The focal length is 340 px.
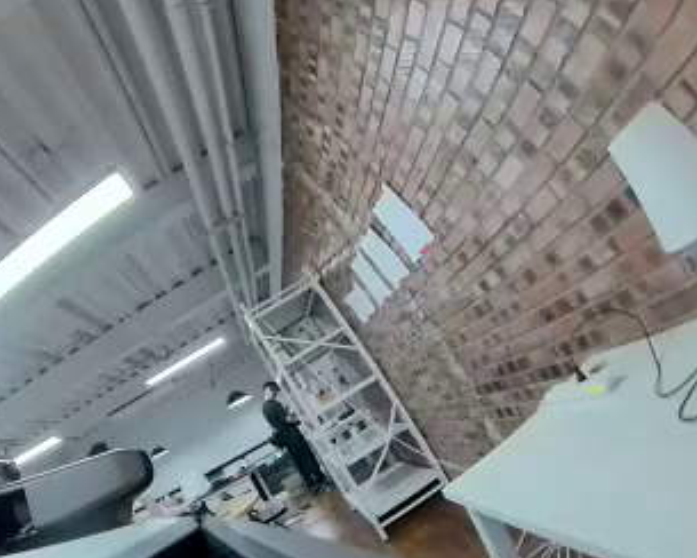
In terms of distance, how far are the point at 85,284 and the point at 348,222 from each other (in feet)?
7.59

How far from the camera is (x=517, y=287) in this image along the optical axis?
115.6 centimetres

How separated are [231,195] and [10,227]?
5.057ft

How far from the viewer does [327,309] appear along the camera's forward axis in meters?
2.83

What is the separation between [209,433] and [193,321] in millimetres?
1478

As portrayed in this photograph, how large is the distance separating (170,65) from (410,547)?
9.926 ft

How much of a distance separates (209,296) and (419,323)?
2.56 m

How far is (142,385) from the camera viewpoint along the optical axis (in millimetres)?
3648

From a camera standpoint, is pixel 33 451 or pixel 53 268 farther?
pixel 33 451

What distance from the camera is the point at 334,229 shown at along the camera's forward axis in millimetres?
2049

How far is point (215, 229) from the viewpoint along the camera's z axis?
248.9 cm

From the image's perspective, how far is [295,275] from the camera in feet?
10.51

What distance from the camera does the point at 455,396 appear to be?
5.871 feet

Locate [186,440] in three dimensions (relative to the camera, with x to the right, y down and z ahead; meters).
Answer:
(-1.944, 2.048, 3.702)

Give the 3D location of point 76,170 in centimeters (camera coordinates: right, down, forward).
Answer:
(-157.4, -75.9, 166.0)

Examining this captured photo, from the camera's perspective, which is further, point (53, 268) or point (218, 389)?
point (218, 389)

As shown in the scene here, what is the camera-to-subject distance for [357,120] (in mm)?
1365

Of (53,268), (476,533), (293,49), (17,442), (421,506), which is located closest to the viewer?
(293,49)

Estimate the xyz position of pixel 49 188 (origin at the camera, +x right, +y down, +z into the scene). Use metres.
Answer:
(-1.738, -0.656, 1.574)

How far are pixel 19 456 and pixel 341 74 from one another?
5404mm

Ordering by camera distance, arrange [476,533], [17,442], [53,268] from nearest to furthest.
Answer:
[476,533] < [53,268] < [17,442]

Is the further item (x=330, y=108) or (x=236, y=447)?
(x=236, y=447)

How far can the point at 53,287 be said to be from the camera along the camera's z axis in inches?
70.03
